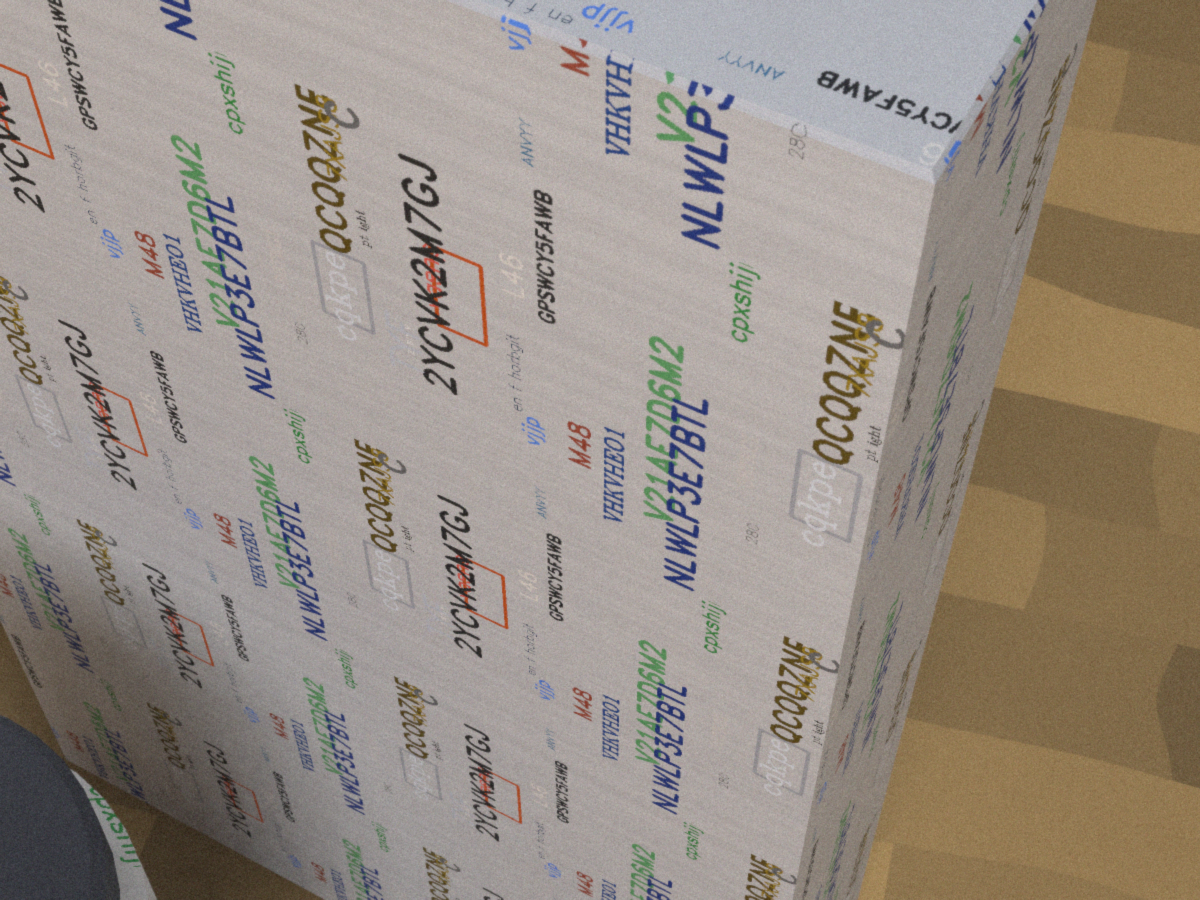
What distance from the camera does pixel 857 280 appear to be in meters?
0.196

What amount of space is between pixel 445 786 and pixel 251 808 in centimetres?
8.2

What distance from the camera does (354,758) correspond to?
1.196ft

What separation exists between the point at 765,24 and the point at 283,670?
0.629 ft

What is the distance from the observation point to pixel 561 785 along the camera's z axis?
32.6cm

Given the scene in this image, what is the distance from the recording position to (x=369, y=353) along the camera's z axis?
25.4 centimetres

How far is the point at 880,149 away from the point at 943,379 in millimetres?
58

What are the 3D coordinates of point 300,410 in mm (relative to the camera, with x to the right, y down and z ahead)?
(-42, -6, 275)

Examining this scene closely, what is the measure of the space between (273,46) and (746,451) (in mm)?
71

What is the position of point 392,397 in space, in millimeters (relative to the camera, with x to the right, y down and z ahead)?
(-28, -7, 260)

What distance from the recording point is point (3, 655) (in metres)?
0.477

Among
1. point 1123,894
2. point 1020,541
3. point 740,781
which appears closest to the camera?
point 740,781

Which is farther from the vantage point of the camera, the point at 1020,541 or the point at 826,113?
the point at 1020,541

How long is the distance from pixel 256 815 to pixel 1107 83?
0.350 m

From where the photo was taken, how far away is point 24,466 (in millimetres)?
341

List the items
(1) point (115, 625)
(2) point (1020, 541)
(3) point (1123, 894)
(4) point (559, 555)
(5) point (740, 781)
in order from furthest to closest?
(2) point (1020, 541), (3) point (1123, 894), (1) point (115, 625), (5) point (740, 781), (4) point (559, 555)

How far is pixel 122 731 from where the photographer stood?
422mm

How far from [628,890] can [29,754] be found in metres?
0.107

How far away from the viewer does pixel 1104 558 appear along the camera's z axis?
0.494m

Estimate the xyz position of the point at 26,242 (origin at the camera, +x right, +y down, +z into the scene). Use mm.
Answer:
(-83, -30, 279)

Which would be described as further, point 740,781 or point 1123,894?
point 1123,894

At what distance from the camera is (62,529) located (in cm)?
35.3

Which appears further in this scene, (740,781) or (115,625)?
(115,625)
